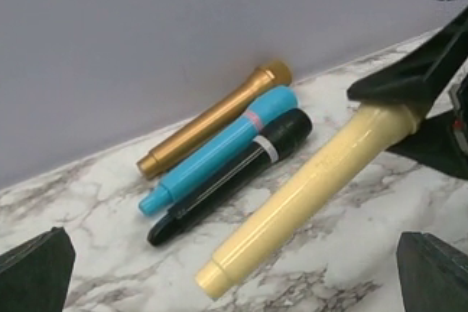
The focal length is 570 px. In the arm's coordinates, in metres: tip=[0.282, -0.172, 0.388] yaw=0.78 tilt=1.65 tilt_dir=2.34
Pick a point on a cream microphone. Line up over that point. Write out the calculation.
Cream microphone: pixel (376, 127)
Where the gripper would land: below the picture
Offset right in the picture ≈ 0.071 m
Offset up in the picture ≈ 0.237 m
Picture right, in the arm's axes = (cos(yaw), sin(yaw)) = (cos(0.78), sin(0.78)) = (0.711, 0.703)
Picture up, in the arm's axes = (-sin(yaw), cos(yaw)) = (-0.703, 0.711)
Move = offset right × picture right + offset up × picture up = 0.071 × (0.711, 0.703) + 0.237 × (-0.703, 0.711) = (-0.116, 0.218) m
New position = tip + move = (0.282, -0.172) + (-0.116, 0.218) = (0.166, 0.046) m
Distance to move = √((-0.116)² + 0.218²) = 0.247 m
Lined up to begin with (within 0.02 m)? 0.247 ≥ 0.02, so no
